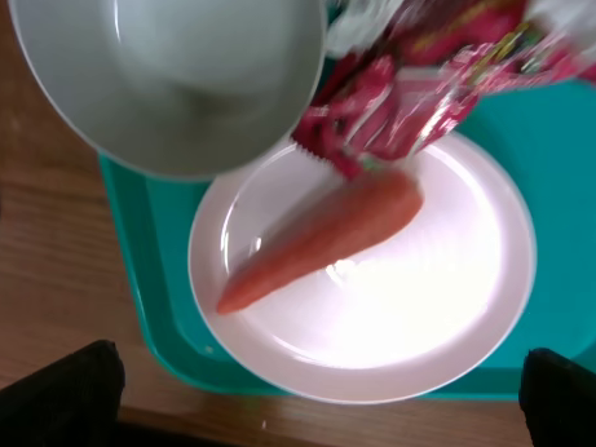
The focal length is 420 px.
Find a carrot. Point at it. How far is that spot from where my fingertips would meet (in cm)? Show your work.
Where the fingertips would meet: at (319, 363), depth ≈ 9.5 cm
Carrot: at (366, 212), depth ≈ 20.3 cm
Forward = object depth - fingertip depth = 20.3 - 9.5 = 10.8 cm
Right of the fingertips ≈ 2.2 cm
Down from the fingertips ≈ -3.5 cm
Straight-line distance = sqrt(forward^2 + right^2 + down^2) = sqrt(10.8^2 + 2.2^2 + (-3.5)^2) = 11.6 cm
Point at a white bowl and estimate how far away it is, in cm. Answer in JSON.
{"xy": [176, 63], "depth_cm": 20.2}
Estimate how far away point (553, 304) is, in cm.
25.5
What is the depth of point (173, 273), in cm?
25.9
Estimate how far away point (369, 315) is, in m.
0.263
